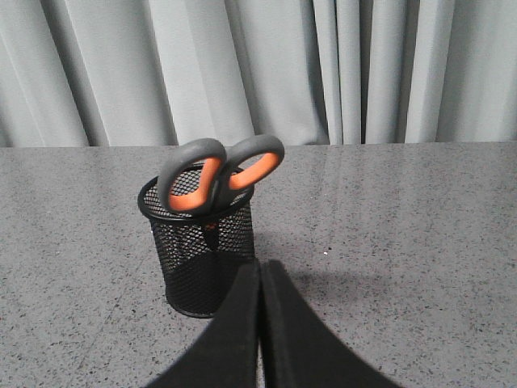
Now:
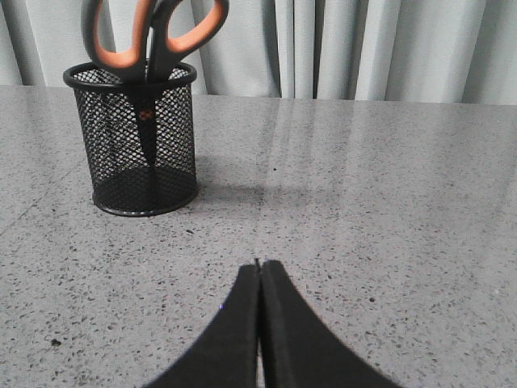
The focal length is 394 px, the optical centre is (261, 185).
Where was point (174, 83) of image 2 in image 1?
[235, 207]
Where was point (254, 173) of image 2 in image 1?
[309, 254]
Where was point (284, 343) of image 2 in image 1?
on the gripper
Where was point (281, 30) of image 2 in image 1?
[327, 81]
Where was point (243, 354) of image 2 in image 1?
on the gripper
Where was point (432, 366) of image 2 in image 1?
out of view
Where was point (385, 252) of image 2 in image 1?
[447, 363]
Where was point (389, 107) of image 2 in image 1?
[443, 151]
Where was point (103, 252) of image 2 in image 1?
hidden
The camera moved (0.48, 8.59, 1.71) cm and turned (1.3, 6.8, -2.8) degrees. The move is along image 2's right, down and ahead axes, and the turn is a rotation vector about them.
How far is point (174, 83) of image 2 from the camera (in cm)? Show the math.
Match in image 1: (235, 207)
Lens distortion: small
With the camera's turn undone = (235, 207) rotated by (-1.3, -6.8, 2.8) degrees = (186, 214)
Disparity in y = 214 − 83 = 131 px
Pixels from centre = 214 − 185 = 29 px
Depth = (focal length × move down − pixels from centre × move ahead) ÷ disparity = (394 × 8.59 − 29 × 1.71) ÷ 131 = (3384.46 − 49.59) ÷ 131 = 3334.87 ÷ 131 = 25.5 cm
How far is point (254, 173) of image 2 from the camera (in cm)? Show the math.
Match in image 1: (309, 254)
Lens distortion: small
With the camera's turn undone = (309, 254) rotated by (-1.3, -6.8, 2.8) degrees = (258, 264)
Disparity in y = 264 − 173 = 91 px
Pixels from centre = 264 − 185 = 79 px
Depth = (focal length × move down − pixels from centre × move ahead) ÷ disparity = (394 × 8.59 − 79 × 1.71) ÷ 91 = (3384.46 − 135.09) ÷ 91 = 3249.37 ÷ 91 = 35.7 cm
